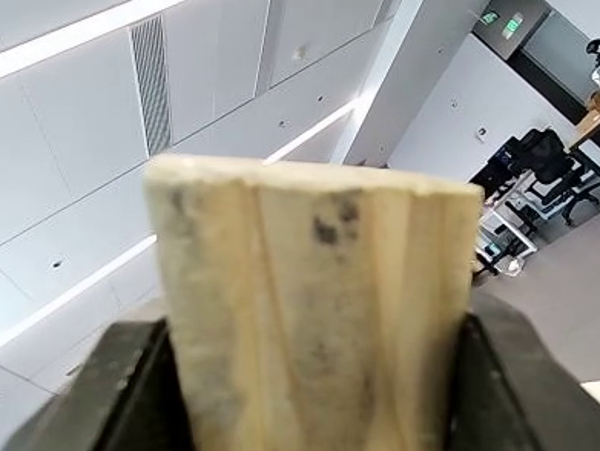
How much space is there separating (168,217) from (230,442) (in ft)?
0.120

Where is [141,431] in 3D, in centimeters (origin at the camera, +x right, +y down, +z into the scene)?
(-2.1, 2.8, 6.4)

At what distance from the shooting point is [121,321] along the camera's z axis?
7.8 cm

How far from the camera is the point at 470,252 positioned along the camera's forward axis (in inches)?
2.71

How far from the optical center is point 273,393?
0.229 feet

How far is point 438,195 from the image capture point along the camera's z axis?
6.3 centimetres

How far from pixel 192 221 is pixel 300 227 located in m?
0.015

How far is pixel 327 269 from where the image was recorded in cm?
6.4

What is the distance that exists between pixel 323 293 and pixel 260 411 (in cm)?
2.2

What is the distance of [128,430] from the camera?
0.062 meters

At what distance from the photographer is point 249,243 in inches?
2.55

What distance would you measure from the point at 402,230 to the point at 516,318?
27 mm

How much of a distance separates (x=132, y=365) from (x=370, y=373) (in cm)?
3.4

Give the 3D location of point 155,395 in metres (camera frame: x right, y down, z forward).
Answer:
(-0.021, 0.025, 0.069)

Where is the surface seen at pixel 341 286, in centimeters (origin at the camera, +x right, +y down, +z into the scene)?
(0.6, 0.9, 6.5)

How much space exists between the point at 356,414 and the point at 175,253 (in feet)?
0.119

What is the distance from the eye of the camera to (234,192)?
6.3cm

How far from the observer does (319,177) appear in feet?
0.207
